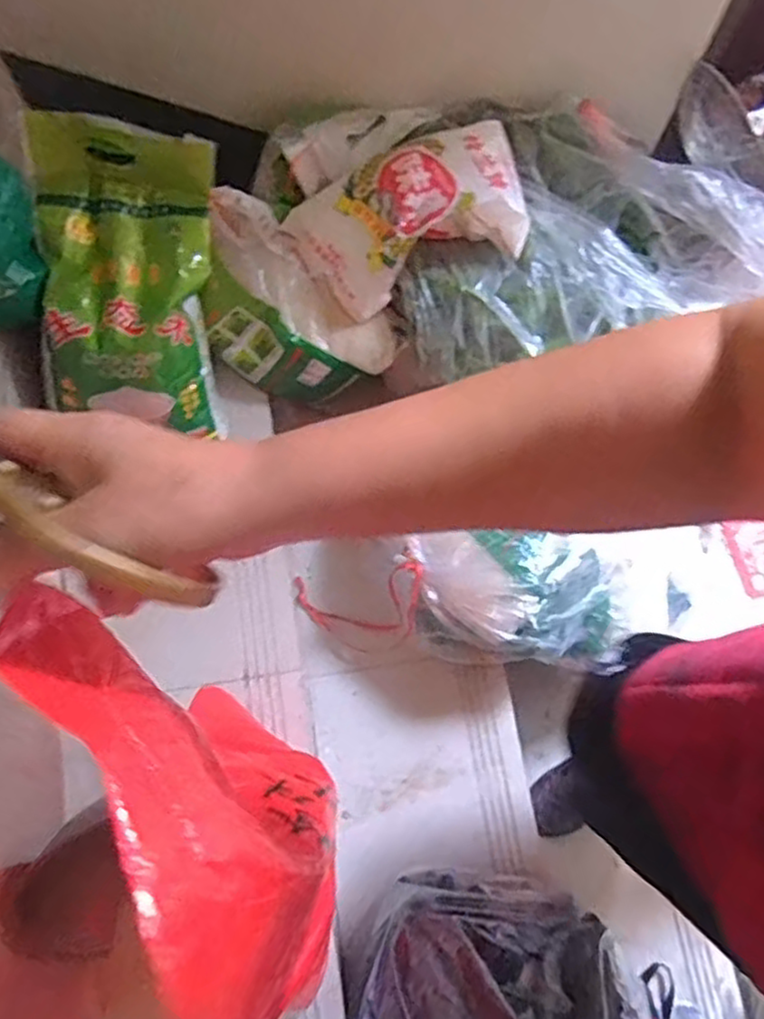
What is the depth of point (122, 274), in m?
0.785
